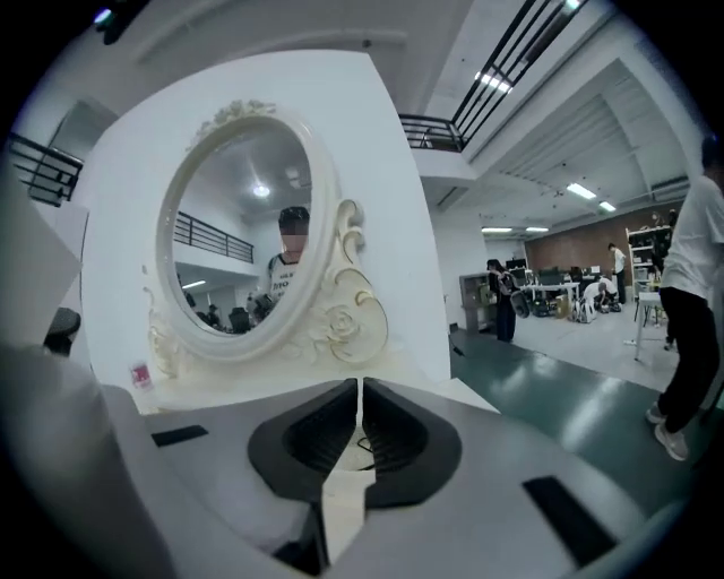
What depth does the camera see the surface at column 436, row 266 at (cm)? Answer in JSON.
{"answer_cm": 36}
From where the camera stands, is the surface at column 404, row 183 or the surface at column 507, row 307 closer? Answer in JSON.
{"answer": "surface at column 404, row 183"}
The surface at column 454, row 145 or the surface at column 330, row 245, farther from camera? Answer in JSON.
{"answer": "surface at column 454, row 145"}
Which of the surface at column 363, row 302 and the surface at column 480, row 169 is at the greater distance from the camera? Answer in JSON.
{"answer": "surface at column 480, row 169"}
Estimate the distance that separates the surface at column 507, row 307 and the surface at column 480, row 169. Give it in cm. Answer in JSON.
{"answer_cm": 223}
